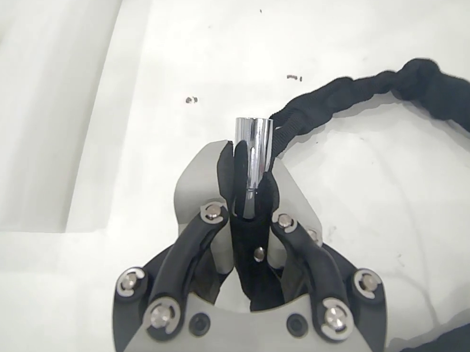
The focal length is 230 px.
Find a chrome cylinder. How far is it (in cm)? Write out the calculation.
Position in the image: (253, 133)
Endpoints: (249, 219), (254, 118)
Size in the image = sqrt((254 - 249)^2 + (219 - 118)^2) = 101 px
Physical size ≈ 4.9 cm
Distance from the camera = focal length * physical size / size in the image = 230 * 4.9 / 101 = 11.2 cm
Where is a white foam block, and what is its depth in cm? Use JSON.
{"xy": [39, 1], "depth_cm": 18.8}
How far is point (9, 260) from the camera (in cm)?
14.5
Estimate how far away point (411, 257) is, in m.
0.127
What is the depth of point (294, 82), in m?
0.172
